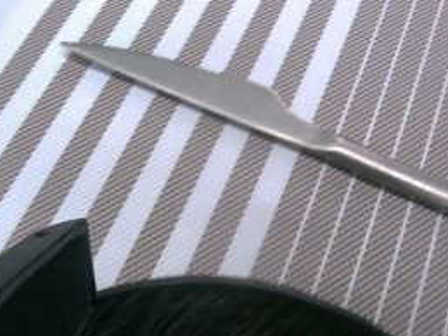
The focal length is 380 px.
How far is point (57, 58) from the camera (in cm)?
16.8
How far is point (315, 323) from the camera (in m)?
0.118
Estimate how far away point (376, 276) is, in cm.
14.5
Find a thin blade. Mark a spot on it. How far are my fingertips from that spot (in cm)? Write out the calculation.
Where the fingertips would meet: pixel (273, 229), depth ≈ 11.2 cm
Thin blade: pixel (234, 99), depth ≈ 16.2 cm
Ahead = object depth - fingertip depth = 16.2 - 11.2 = 5.0 cm
Right of the fingertips ≈ -1.3 cm
Down from the fingertips ≈ -5.3 cm
Distance = √(ahead² + right² + down²) = √(5.0² + (-1.3)² + (-5.3)²) = 7.4 cm
